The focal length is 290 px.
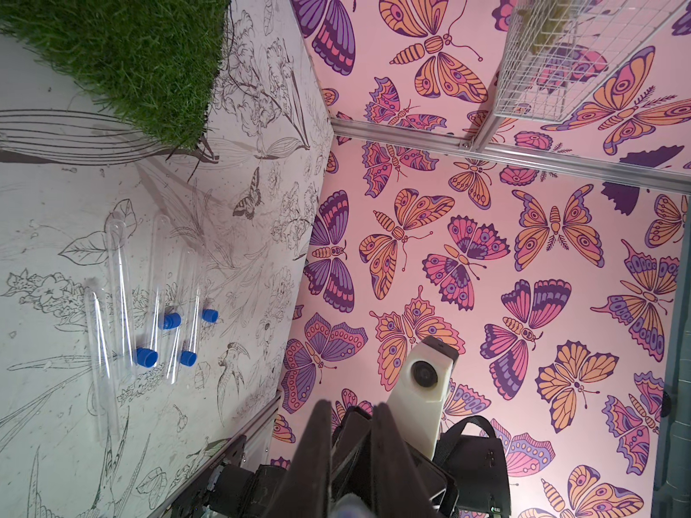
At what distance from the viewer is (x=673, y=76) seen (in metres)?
0.46

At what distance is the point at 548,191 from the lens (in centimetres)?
76.0

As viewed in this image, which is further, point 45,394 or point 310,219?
point 310,219

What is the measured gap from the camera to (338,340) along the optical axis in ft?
2.66

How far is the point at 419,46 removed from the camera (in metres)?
0.53

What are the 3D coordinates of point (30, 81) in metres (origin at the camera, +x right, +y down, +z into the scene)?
(-0.193, -0.103, 0.182)

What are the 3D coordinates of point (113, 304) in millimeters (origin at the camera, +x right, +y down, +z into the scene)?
(-205, 38, 264)

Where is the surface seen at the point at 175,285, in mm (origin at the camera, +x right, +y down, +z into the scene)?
(-194, 29, 339)

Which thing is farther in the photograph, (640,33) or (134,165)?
(640,33)

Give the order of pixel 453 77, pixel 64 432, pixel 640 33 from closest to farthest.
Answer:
pixel 64 432
pixel 640 33
pixel 453 77

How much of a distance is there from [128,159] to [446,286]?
2.343 ft

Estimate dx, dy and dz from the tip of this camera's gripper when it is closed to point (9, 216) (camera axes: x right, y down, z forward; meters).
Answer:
(-0.212, -0.074, 0.090)

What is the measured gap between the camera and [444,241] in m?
0.79

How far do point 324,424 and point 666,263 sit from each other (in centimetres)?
102.5

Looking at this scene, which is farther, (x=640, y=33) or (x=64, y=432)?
(x=640, y=33)

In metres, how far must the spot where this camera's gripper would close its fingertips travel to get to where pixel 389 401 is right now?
0.17

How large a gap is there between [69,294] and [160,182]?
4.63 inches

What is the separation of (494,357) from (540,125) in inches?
21.22

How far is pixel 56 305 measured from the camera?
222 millimetres

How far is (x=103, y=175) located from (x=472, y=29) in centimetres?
55.4

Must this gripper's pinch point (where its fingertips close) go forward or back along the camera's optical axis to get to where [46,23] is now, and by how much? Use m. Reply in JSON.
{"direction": "forward", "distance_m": 0.066}

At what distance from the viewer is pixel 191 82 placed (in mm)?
257

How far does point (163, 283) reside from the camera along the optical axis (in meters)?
0.32

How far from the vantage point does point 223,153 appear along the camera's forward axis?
1.232 feet

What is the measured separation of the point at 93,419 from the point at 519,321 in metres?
0.83

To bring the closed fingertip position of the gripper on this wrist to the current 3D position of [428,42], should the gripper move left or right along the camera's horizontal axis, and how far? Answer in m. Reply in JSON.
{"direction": "right", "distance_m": 0.148}

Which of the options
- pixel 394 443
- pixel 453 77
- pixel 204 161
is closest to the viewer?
pixel 394 443
